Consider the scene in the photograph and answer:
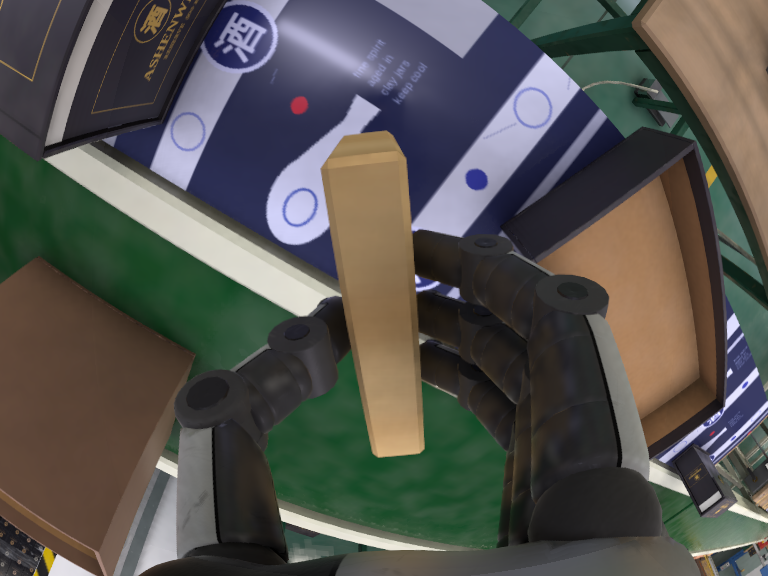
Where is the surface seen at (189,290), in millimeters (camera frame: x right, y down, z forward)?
(-159, 2, 276)

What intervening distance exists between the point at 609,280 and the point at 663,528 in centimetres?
65.9

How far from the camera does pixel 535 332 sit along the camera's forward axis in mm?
72

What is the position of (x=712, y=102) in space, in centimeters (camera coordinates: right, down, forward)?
(27.0, -15.3, 19.3)

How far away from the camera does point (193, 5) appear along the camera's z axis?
0.490ft

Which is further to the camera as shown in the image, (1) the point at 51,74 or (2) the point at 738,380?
(2) the point at 738,380

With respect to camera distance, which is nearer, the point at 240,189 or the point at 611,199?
the point at 611,199

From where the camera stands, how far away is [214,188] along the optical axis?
0.773 feet

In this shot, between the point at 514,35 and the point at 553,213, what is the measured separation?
0.119m

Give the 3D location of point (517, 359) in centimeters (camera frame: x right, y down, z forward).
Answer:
(3.6, 1.9, 9.4)

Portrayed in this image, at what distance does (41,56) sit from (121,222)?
0.181 m

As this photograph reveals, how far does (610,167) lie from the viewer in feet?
0.677

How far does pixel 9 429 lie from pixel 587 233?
440mm

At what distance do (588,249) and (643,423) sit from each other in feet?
0.910

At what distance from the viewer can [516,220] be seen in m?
0.242

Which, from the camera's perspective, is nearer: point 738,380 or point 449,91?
point 449,91

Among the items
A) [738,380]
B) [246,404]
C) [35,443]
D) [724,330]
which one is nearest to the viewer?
[246,404]

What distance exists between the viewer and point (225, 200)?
240 mm

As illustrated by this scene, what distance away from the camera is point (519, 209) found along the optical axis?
0.246 meters

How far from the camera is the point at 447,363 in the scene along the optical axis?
0.430ft

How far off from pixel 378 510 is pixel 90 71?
21.38 inches

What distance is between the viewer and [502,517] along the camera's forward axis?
8.0cm

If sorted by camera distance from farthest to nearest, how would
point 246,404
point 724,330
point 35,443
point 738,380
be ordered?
point 738,380
point 724,330
point 35,443
point 246,404
